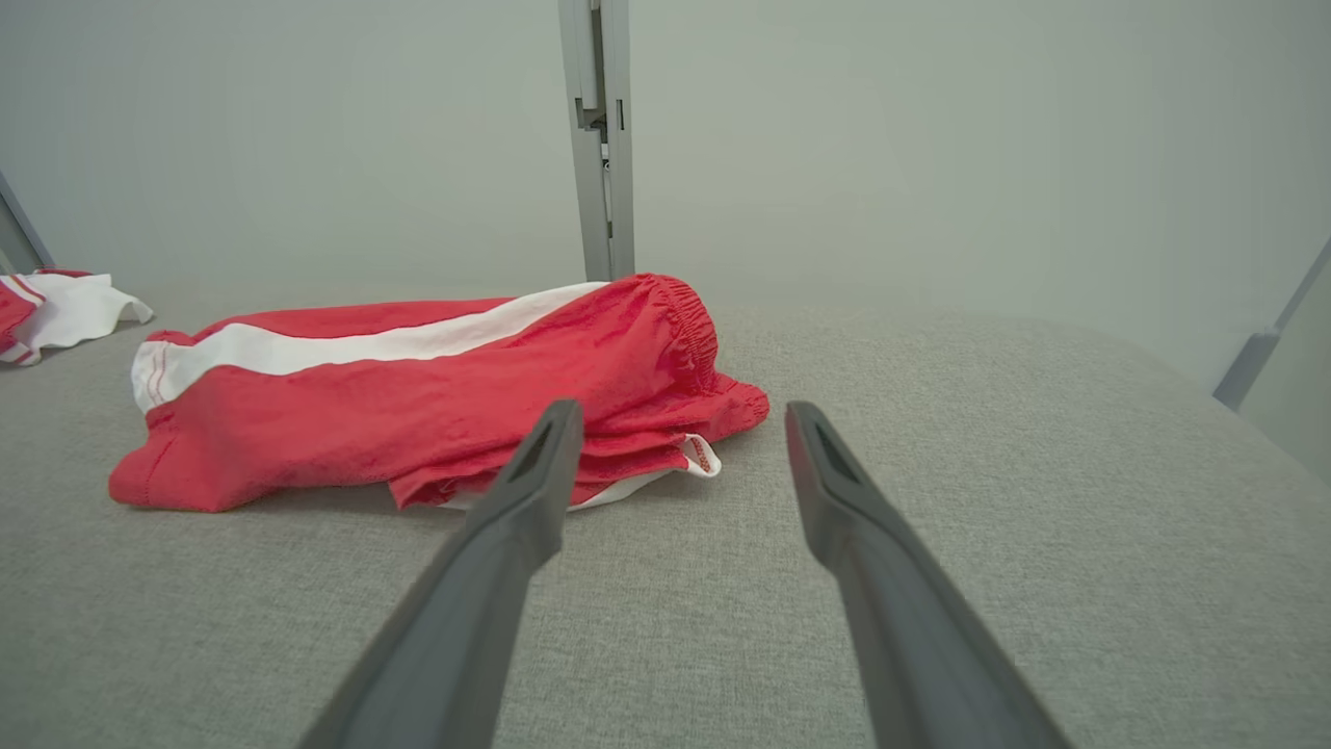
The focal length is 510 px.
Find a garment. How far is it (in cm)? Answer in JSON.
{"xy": [395, 393], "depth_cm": 24.6}
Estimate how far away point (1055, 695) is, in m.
0.17
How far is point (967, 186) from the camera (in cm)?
66.0
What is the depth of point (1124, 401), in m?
0.33
